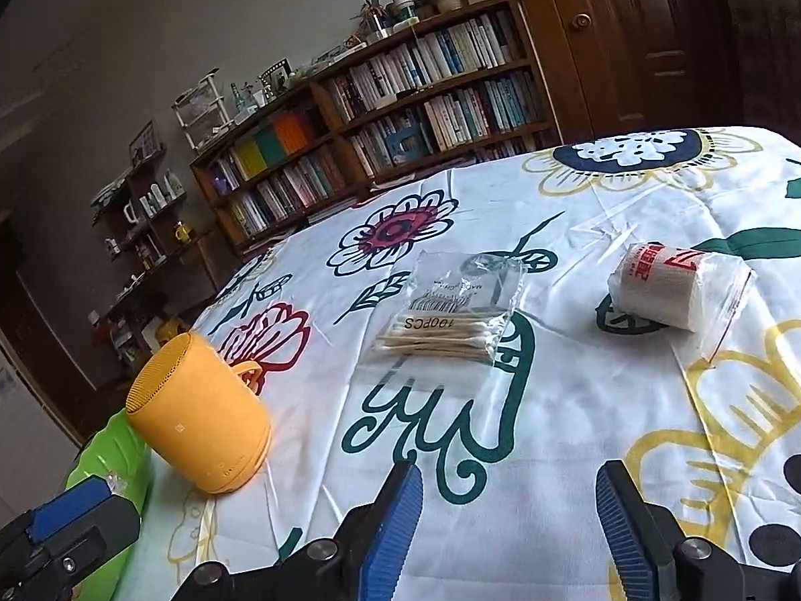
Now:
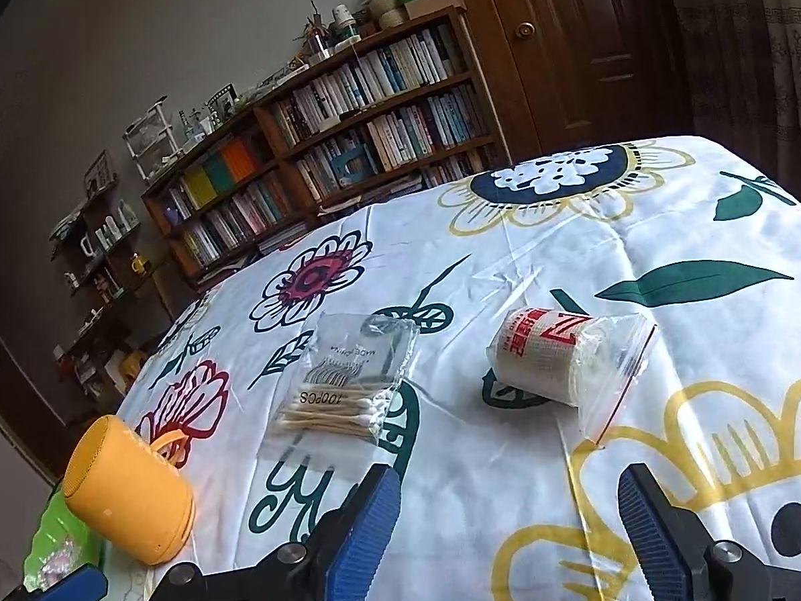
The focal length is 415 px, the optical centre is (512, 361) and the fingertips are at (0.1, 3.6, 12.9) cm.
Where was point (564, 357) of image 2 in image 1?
[687, 282]
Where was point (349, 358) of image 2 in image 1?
[454, 291]
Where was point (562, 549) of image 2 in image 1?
[687, 450]
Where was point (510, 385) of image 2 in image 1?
[627, 312]
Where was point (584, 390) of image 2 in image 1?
[703, 313]
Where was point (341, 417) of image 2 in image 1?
[452, 340]
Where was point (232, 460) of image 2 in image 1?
[318, 388]
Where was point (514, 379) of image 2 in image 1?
[634, 304]
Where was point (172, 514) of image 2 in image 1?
[248, 439]
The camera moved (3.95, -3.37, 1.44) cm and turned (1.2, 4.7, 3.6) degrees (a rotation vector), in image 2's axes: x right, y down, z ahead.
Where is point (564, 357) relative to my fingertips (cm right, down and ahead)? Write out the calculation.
In image 1: (687, 282)
Lens distortion: too large to triangulate
Estimated depth ≈ 15.7 cm
Right of the camera = (x − centre x) × depth ÷ focal length = (564 − 512) × 15.7 ÷ 415 = 2.0 cm
Down from the camera = (y − centre y) × depth ÷ focal length = (357 − 361) × 15.7 ÷ 415 = -0.2 cm
Offset = (right, down, depth) − fingertips = (2.0, -0.2, 15.7) − (0.1, 3.6, 12.9) = (1.9, -3.8, 2.8) cm
Would closing now pinch that exact spot? no
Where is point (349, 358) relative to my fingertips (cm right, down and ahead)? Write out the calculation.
In image 1: (454, 291)
Lens distortion: too large to triangulate
Estimated depth ≈ 24.1 cm
Right of the camera ≈ -10.0 cm
Down from the camera ≈ -0.2 cm
Offset = (right, down, depth) − fingertips = (-10.0, -0.2, 24.1) − (0.1, 3.6, 12.9) = (-10.1, -3.8, 11.2) cm
Would closing now pinch that exact spot? no
